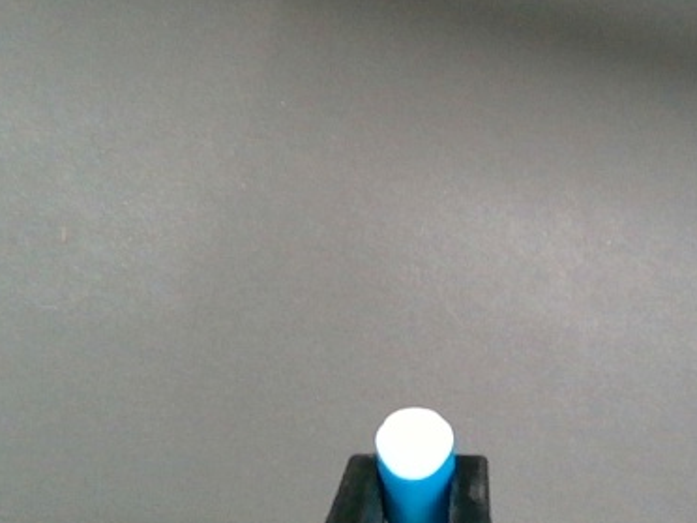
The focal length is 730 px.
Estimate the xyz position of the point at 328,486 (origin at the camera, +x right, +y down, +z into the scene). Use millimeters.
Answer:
(-8, 101, 330)

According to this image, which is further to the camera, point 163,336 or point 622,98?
point 622,98

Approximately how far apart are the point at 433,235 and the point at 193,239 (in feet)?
0.376

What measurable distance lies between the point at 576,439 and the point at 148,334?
20.4cm

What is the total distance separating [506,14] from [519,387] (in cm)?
20.0

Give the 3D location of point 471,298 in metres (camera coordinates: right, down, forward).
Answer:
(0.060, 0.018, 0.348)

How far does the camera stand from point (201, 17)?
0.385 m

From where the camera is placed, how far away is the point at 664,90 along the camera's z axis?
0.373 meters

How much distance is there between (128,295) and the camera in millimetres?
352

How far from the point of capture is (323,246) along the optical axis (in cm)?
35.6

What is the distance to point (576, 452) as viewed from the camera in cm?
33.0

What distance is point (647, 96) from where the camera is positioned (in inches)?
14.64

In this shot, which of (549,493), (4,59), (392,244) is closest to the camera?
(549,493)

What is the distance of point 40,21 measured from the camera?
1.263 feet

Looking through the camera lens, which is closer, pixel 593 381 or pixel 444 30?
pixel 593 381

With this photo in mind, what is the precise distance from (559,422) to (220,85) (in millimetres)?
236

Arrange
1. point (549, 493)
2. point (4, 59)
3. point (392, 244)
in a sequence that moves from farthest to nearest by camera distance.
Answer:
point (4, 59) > point (392, 244) > point (549, 493)

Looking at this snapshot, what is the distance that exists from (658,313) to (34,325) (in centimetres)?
29.5

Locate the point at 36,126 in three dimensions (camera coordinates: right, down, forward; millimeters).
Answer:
(-149, -65, 372)

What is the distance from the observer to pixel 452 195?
14.20 inches

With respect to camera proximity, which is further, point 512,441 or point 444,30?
point 444,30

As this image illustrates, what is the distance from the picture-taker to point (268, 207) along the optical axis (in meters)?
0.361

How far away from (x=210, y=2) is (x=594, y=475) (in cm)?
30.5
